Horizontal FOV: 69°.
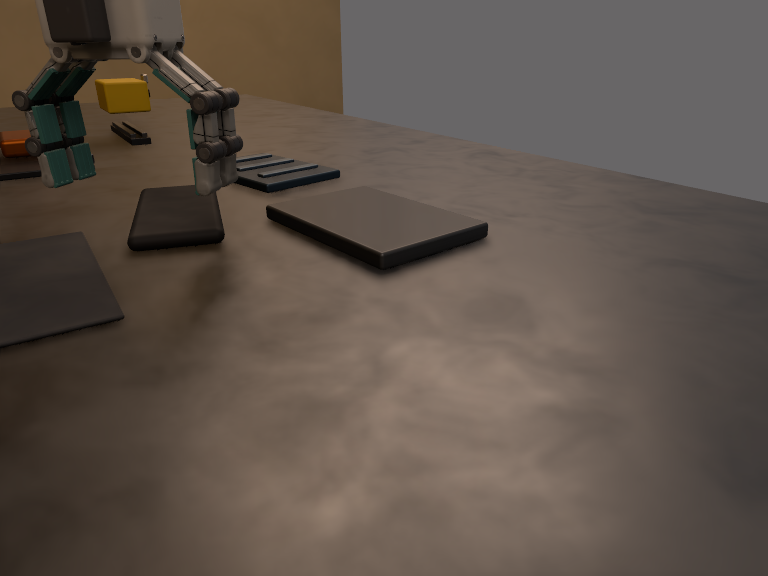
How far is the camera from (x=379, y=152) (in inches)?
30.61

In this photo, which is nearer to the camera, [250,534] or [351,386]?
[250,534]

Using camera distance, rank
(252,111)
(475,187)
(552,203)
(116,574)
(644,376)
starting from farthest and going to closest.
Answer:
(252,111) > (475,187) > (552,203) > (644,376) > (116,574)

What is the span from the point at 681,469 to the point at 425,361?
0.382 ft

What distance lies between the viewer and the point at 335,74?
3163 mm

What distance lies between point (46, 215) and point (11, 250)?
0.107 meters

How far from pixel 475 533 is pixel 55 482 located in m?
0.148

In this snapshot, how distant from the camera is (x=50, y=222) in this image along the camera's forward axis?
485 millimetres

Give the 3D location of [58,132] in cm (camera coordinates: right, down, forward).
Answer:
(-25.6, -12.2, 44.1)

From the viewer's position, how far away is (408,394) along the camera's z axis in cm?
24.9

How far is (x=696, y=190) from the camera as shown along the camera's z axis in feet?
1.897

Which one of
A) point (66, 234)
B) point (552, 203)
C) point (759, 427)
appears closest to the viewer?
point (759, 427)

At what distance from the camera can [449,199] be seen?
1.803 feet

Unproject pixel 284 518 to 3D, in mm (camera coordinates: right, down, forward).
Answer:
(-33, 76, 185)

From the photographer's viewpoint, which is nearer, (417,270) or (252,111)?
(417,270)

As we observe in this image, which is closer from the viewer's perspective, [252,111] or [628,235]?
[628,235]

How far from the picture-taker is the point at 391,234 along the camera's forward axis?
412 mm

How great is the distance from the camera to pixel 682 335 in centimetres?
29.7

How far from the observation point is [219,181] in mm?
427

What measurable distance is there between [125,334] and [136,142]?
629mm

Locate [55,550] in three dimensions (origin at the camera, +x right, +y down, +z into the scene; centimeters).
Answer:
(-10.2, 8.1, 17.4)

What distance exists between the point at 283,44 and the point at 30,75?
1.185m

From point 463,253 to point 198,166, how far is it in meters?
0.204
